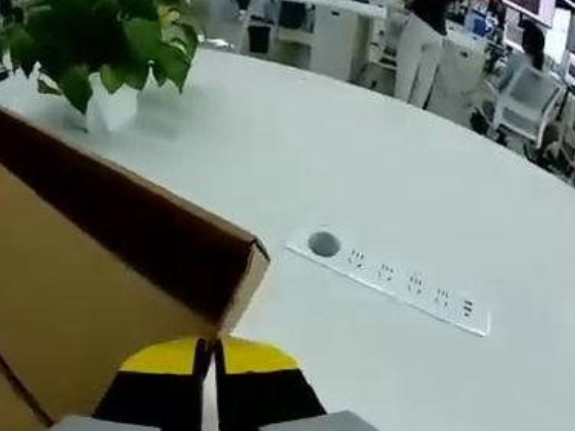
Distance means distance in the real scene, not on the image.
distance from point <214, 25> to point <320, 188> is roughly 451.2 cm
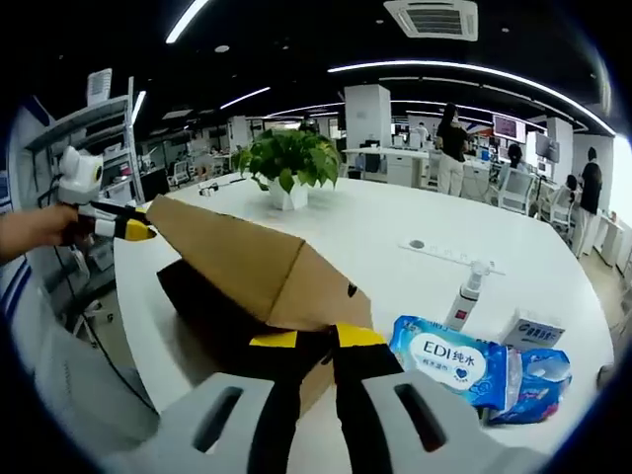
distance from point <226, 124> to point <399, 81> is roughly 542.6 cm
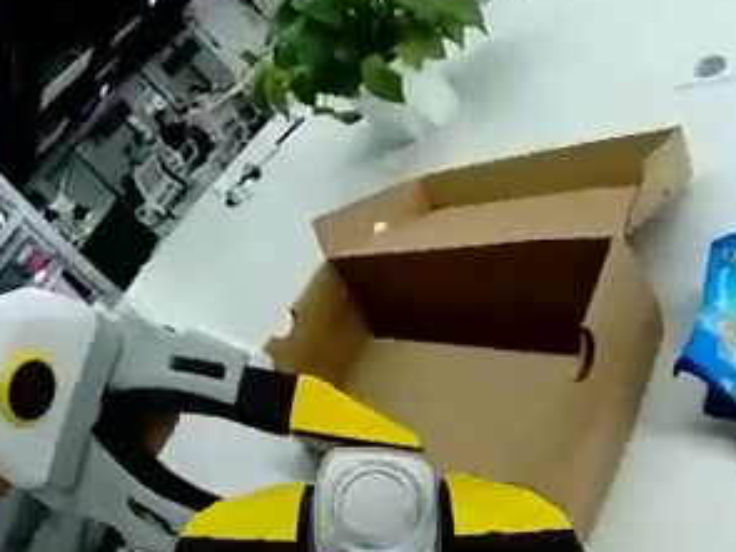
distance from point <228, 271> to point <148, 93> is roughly 609.0 cm
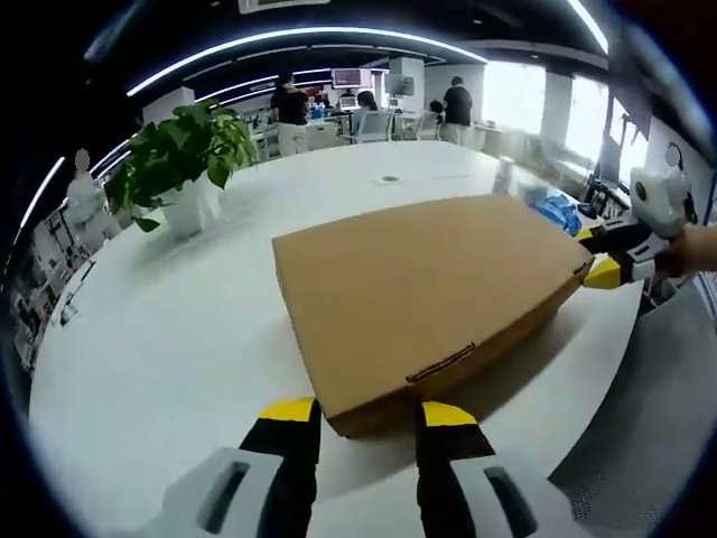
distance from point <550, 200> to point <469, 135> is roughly 343.3 cm
